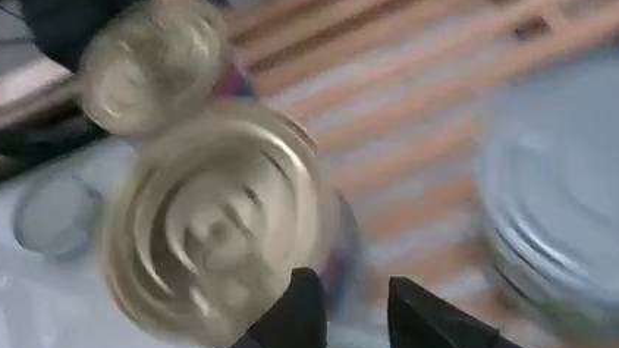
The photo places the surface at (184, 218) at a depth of 17 centimetres.
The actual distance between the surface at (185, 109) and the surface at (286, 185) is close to 10 centimetres.
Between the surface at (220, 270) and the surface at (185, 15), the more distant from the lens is the surface at (185, 15).
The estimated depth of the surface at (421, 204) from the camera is 22 centimetres.
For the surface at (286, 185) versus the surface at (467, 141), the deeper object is the surface at (467, 141).
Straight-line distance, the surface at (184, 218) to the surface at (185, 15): 15 centimetres.
